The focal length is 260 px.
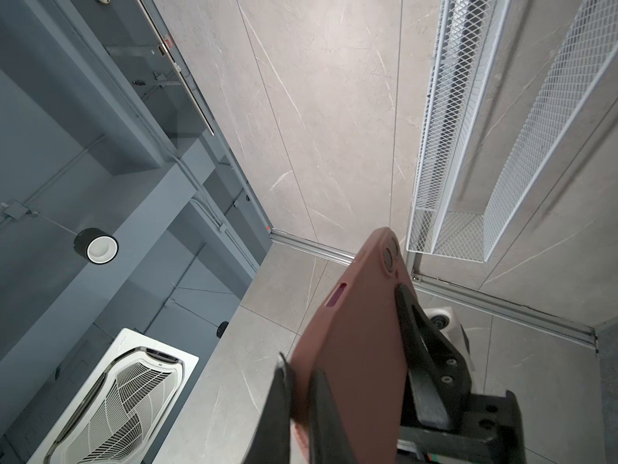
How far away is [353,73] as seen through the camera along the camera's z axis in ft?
1.389

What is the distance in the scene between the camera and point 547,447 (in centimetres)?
58.3

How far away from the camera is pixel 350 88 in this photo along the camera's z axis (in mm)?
445

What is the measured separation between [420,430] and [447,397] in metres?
0.025

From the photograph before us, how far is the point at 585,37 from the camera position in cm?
25.5

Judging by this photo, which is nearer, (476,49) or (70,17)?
(476,49)

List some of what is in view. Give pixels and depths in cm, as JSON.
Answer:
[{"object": "pink rubbery phone case", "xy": [362, 341], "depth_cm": 12.5}]

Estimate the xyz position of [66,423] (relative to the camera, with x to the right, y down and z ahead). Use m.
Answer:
(-1.465, 1.082, 1.505)

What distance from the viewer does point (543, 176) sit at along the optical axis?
428 mm

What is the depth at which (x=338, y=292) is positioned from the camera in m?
0.124

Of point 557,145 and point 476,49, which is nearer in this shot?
point 557,145

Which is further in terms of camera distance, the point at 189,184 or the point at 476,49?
the point at 189,184

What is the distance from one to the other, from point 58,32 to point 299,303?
1980 millimetres

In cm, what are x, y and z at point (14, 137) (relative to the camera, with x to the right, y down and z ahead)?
(-197.0, -59.6, 166.3)

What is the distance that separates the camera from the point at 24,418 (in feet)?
5.408

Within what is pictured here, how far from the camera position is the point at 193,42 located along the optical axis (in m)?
0.514

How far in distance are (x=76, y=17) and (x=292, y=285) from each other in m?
1.939

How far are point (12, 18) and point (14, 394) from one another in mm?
2041
